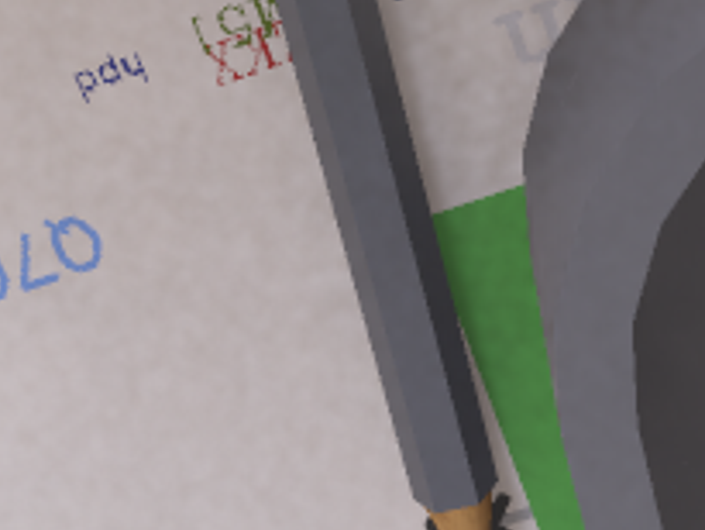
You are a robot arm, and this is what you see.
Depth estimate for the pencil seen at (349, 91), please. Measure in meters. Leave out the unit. 0.191
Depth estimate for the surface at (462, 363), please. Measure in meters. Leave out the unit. 0.207
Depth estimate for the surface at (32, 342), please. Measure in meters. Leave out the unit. 0.214
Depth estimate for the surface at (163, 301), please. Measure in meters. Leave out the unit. 0.212
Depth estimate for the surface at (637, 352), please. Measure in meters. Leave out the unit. 0.209
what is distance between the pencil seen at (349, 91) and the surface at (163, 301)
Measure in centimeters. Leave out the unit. 3.8
